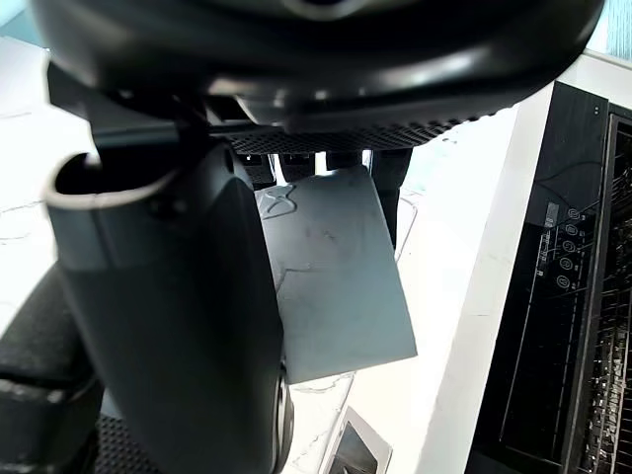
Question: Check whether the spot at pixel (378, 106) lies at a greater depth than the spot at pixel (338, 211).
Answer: nope

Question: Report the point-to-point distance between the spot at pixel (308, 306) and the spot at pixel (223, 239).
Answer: I'd say 1.7 inches.

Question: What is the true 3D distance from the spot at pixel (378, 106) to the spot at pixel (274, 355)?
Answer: Around 2.3 inches, point to point.

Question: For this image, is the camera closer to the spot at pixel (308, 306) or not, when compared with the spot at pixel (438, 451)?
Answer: yep

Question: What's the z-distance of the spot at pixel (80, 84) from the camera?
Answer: Estimated at 1.7 inches.

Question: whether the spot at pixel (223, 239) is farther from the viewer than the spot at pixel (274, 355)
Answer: nope

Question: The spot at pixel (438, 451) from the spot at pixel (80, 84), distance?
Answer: 13.3 inches or so.

